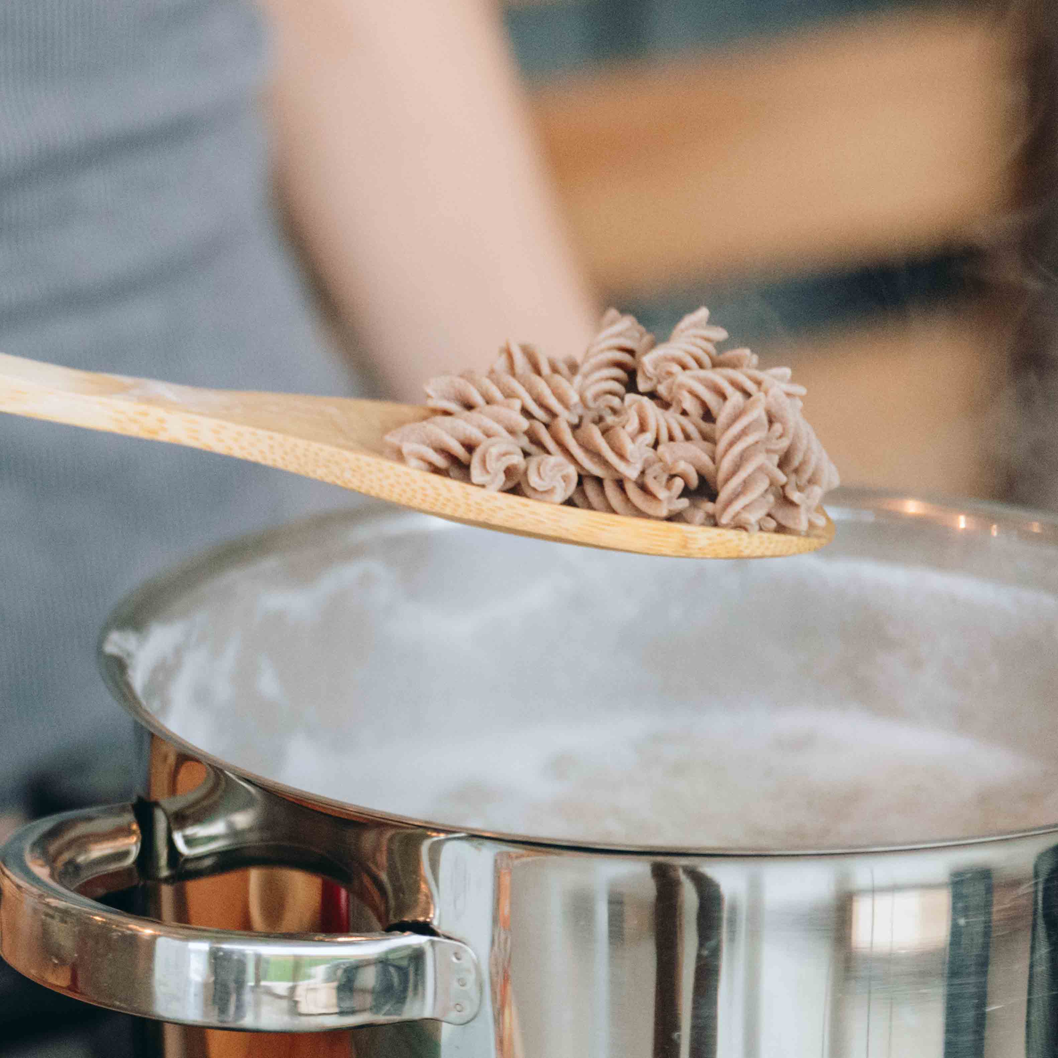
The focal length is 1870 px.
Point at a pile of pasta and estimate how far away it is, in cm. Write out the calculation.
Pixel: (633, 429)
Endpoints: (392, 432), (820, 444)
Span in the image = √((820 − 392)² + (444 − 432)²) = 428 px
Actual span ≈ 9.0 cm
Distance from the camera = focal length × actual span / span in the image = 1870 × 9.0 / 428 = 39.3 cm
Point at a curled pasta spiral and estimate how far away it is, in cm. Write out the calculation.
Pixel: (506, 387)
Endpoints: (425, 387), (580, 400)
Span in the image = √((580 − 425)² + (400 − 387)²) = 156 px
Actual span ≈ 3.3 cm
Distance from the camera = focal length × actual span / span in the image = 1870 × 3.3 / 156 = 39.6 cm
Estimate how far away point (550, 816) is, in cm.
48.6
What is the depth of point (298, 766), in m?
0.472
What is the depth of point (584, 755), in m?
0.508
